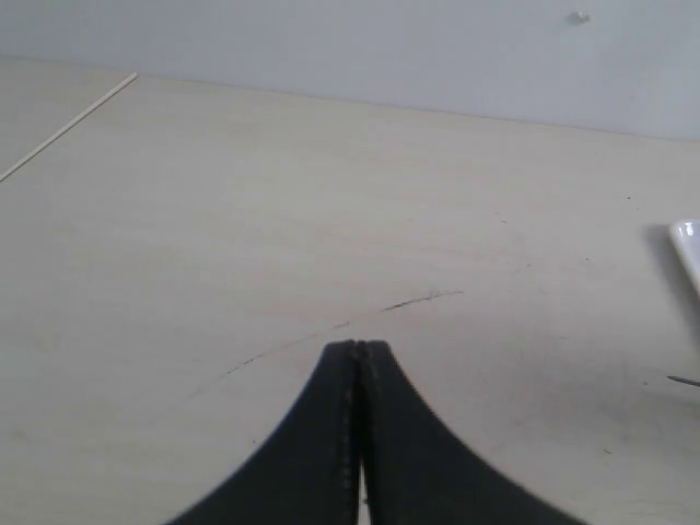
How far off is the surface at column 429, row 478 from whoever took this picture (cm)? A rough figure will do.
Answer:
Approximately 7 cm
How far are the surface at column 124, row 136 and the surface at column 471, row 109 from each other (cm)? A rough figure will do.
Answer:
Approximately 40 cm
Distance, the surface at column 91, row 25 to the surface at column 696, row 78 (cm)? A rough figure will do.
Answer:
Approximately 70 cm
Work out which of the surface at column 124, row 136 and the surface at column 471, row 109 is closer to the camera.
Answer:
The surface at column 124, row 136
what is distance of the surface at column 197, row 56 to the camera
Use cm. A rough figure will do.
Answer:
Approximately 66 cm
The surface at column 580, row 496: more than 60 cm from the lens or not?
Answer:
No
From this vantage point, how far off is the surface at column 696, row 78 (cm)? A rough figure will do.
Answer:
Approximately 60 cm
